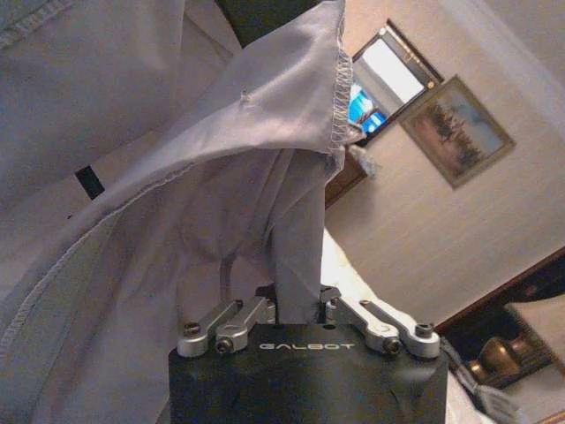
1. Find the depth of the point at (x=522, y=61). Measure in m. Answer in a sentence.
It's roughly 2.96 metres from the lens.
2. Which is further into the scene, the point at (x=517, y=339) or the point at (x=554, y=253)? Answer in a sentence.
That's the point at (x=554, y=253).
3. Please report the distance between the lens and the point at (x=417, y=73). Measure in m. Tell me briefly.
Roughly 3.15 metres.
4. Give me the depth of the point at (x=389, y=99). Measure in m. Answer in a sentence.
It's about 3.24 metres away.
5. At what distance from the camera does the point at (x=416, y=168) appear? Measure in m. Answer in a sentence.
The camera is 3.31 metres from the point at (x=416, y=168).
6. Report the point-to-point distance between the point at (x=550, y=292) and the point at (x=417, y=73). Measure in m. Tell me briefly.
Close to 2.21 metres.
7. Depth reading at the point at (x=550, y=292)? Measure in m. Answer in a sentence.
The camera is 2.86 metres from the point at (x=550, y=292).
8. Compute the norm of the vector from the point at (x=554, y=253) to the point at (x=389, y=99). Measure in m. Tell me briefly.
Around 2.01 metres, point to point.
